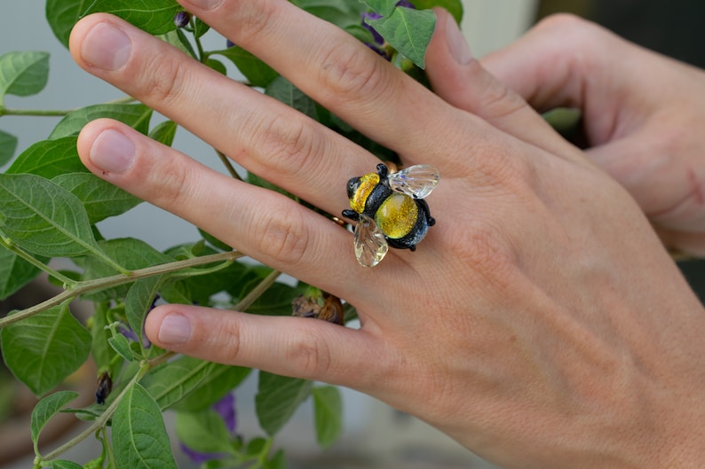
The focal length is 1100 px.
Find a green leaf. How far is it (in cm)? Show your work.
Pixel: (192, 383)
Edges: (146, 387), (249, 373)
Size in pixels = √((249 - 146)² + (387 - 373)²) = 104 px
Real size ≈ 2.6 cm
Distance from the camera = focal length · real size / size in pixels = 1100 · 2.6 / 104 = 27.5 cm
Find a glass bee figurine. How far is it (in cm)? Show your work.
Pixel: (390, 210)
Edges: (357, 259), (423, 165)
Size in pixels = √((423 - 357)² + (259 - 165)²) = 115 px
Real size ≈ 2.7 cm
Distance from the camera = focal length · real size / size in pixels = 1100 · 2.7 / 115 = 25.8 cm
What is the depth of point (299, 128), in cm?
26.4
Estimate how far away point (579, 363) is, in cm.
29.3
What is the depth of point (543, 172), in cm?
29.7
